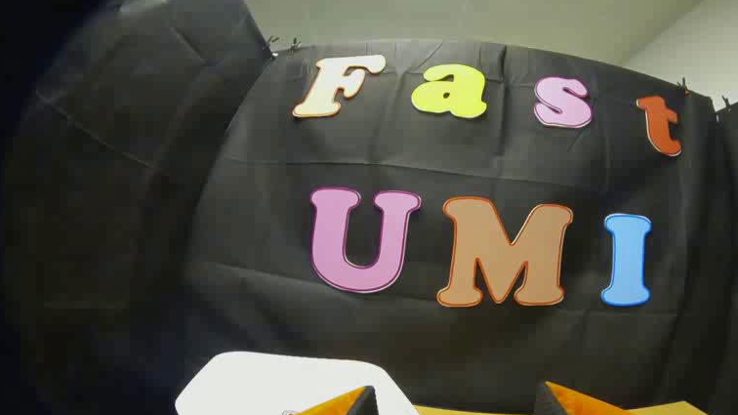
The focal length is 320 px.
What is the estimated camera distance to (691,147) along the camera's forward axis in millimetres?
526

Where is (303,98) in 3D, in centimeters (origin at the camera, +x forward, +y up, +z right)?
(97.3, 41.3, -24.1)

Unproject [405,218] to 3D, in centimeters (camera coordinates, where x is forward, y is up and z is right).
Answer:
(77.2, -3.0, 9.1)

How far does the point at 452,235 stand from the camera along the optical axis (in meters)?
0.735

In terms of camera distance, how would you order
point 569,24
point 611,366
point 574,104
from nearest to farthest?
point 611,366, point 574,104, point 569,24

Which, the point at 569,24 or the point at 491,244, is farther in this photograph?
the point at 569,24

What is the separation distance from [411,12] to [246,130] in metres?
1.412

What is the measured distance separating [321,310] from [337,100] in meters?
0.704

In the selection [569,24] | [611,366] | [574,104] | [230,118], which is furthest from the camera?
[569,24]

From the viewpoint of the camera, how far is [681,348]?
0.424 m

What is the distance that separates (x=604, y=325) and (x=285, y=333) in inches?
34.81

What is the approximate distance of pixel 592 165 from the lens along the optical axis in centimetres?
67.8

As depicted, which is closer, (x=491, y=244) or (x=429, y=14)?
(x=491, y=244)

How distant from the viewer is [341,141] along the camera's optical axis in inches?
34.79

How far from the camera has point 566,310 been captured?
2.036ft

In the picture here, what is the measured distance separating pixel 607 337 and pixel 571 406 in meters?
0.762

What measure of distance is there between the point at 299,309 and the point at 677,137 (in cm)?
129.3

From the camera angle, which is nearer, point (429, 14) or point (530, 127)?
point (530, 127)

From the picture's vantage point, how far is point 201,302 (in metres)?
0.844

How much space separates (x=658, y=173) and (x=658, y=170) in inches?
0.43

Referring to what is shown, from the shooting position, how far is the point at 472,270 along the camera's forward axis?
2.307ft

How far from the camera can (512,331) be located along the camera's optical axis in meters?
0.651

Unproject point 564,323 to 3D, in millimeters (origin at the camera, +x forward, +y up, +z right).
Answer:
(612, -335, 483)
